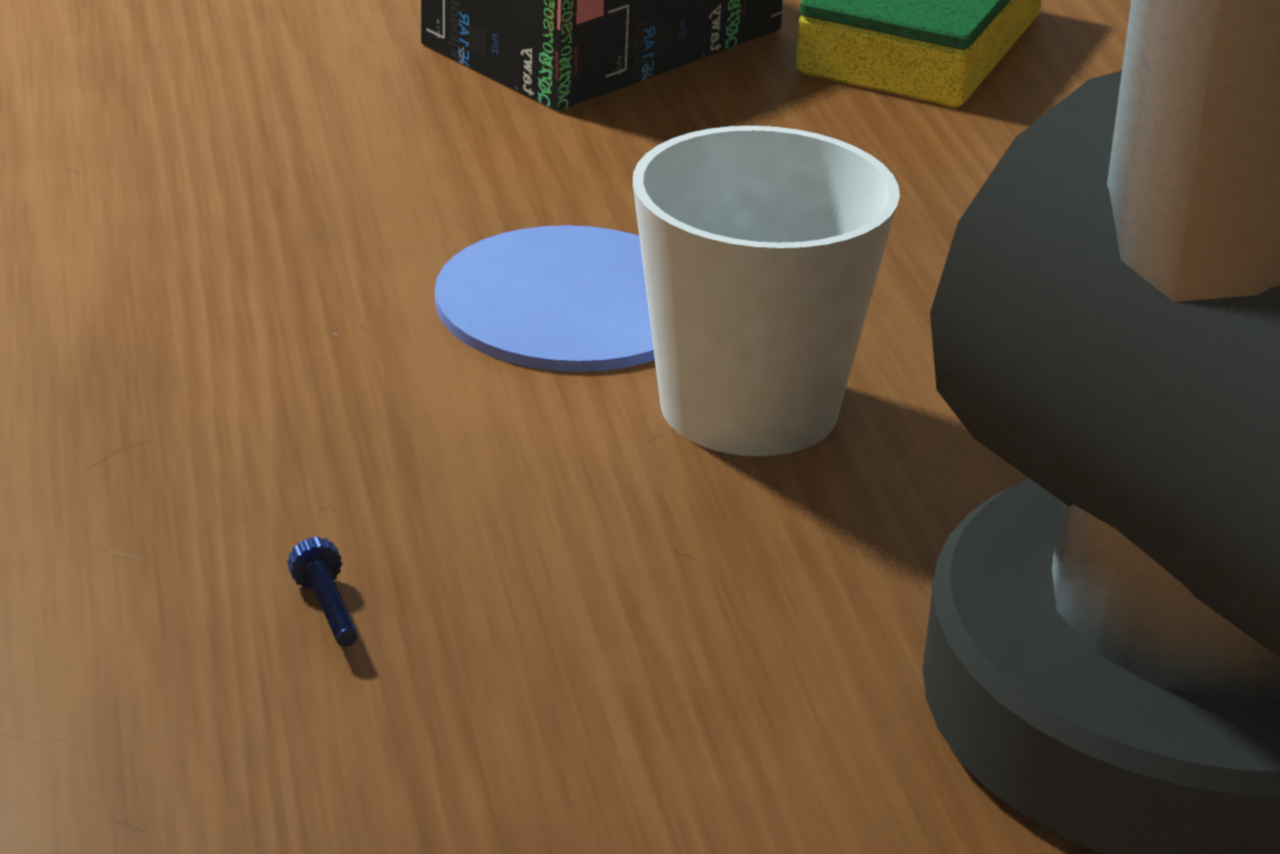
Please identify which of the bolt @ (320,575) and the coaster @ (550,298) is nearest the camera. bolt
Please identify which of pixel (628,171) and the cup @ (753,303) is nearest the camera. cup @ (753,303)
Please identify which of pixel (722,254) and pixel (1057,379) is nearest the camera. pixel (1057,379)
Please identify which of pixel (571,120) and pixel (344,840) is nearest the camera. pixel (344,840)
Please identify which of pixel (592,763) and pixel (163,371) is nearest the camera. pixel (592,763)
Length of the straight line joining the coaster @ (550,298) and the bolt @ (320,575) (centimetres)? 17.6
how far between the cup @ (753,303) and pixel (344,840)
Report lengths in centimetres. 20.5
